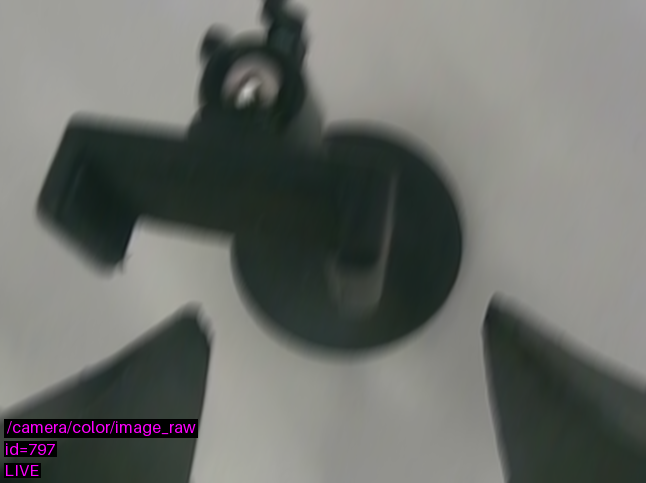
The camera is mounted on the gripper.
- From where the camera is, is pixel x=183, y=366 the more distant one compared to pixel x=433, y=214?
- No
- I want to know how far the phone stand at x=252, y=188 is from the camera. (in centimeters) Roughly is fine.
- 14 cm
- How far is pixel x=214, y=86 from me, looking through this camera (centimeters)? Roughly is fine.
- 15 cm
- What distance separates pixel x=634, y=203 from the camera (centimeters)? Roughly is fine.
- 31 cm
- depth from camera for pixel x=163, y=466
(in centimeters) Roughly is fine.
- 11 cm
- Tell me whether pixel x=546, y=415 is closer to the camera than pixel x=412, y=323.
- Yes
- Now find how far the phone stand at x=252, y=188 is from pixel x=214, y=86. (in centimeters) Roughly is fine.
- 3 cm
